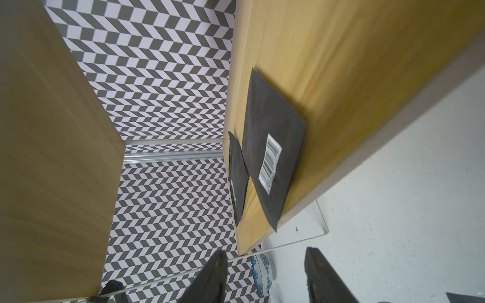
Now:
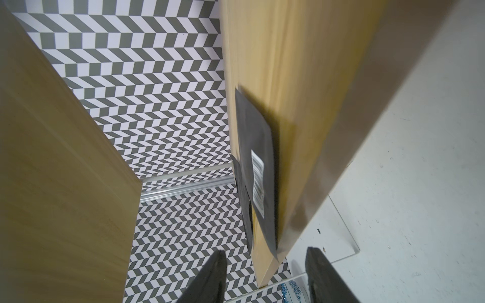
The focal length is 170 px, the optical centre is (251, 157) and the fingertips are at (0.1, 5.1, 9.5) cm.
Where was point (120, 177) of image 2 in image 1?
[105, 136]
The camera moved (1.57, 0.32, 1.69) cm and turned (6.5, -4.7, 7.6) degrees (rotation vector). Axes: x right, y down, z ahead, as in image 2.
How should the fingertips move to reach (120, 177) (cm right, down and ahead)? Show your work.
Same point in image 1: (105, 136)
Lens distortion: small
With the camera's turn undone = (105, 136) rotated by (-6.5, 4.7, -7.6) degrees = (128, 173)
Parallax in x = 128 - 120 = 8 px, too small to triangulate
Estimated depth ≈ 24.8 cm
Right of the camera ≈ -19.3 cm
Down from the camera ≈ 2.8 cm
From the fingertips = (right, down, depth) - fingertips = (-19.3, 2.8, 24.8) - (0.1, 5.1, 9.5) = (-19.4, -2.3, 15.3) cm
Is that point where the fingertips would close? no
